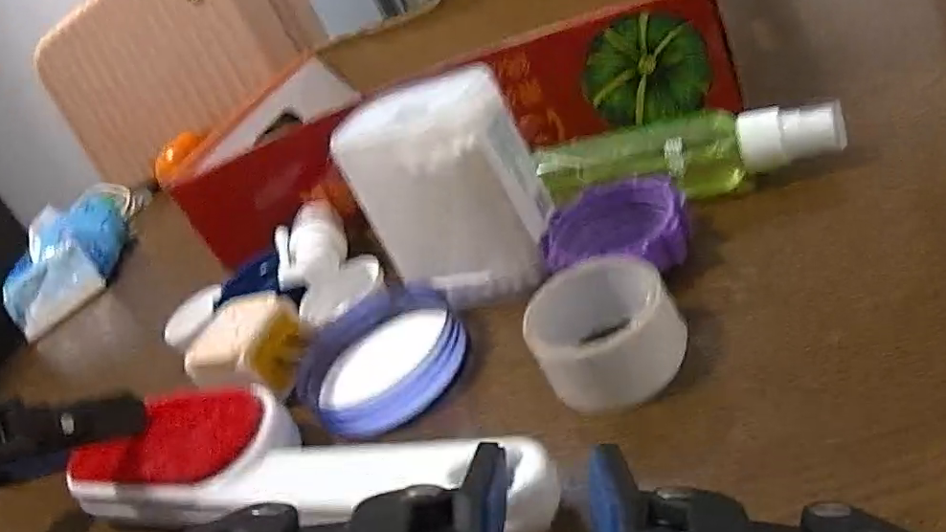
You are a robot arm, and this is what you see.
If the white lid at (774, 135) and the tape roll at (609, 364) traded places, would the white lid end up to the right or left of the tape roll? Answer in JSON. -> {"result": "left"}
If I put my fingers on the right side of the white lid, from the camera's view, are they between the white lid and the tape roll? Answer in JSON. -> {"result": "no"}
